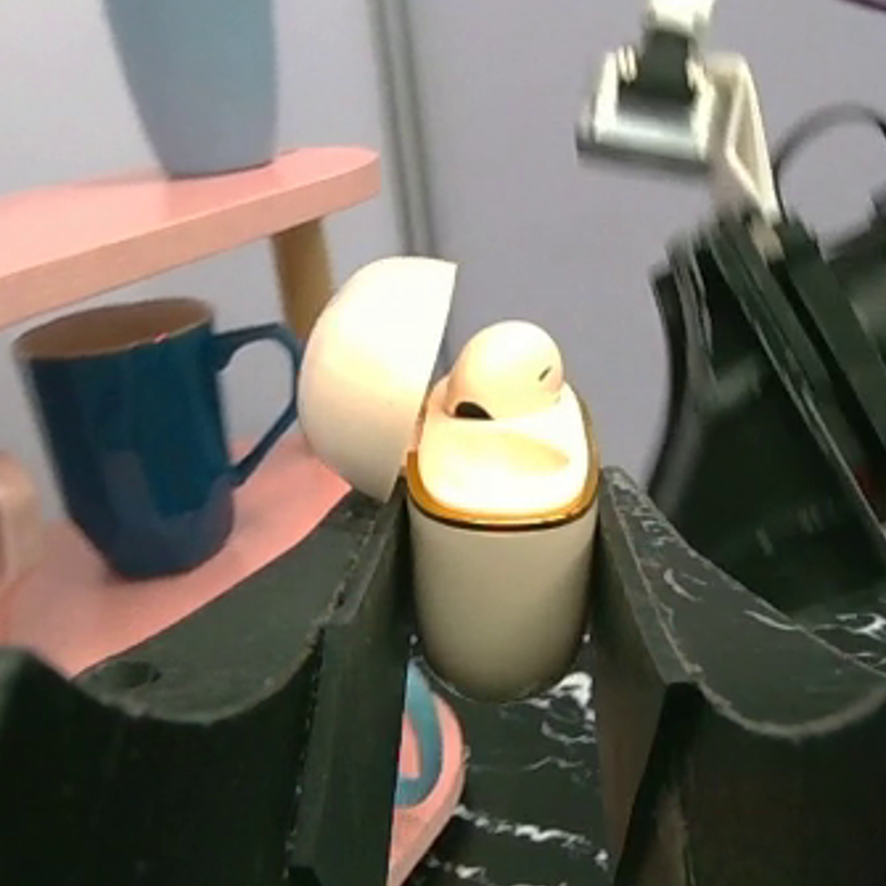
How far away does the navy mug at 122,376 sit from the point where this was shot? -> 423 mm.
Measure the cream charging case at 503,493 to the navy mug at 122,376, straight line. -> 348 mm.
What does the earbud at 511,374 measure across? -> 14 mm.
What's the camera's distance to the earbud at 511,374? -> 126 mm.
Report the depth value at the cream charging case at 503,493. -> 113 mm.
